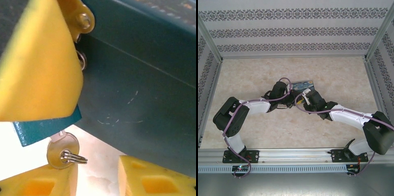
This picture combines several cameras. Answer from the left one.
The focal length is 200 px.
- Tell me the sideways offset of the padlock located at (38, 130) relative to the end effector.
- Left by 0.8 inches
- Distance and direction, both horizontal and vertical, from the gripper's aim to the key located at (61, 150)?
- Left by 0.6 inches / up by 0.7 inches
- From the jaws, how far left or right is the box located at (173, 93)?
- Right by 1.1 inches
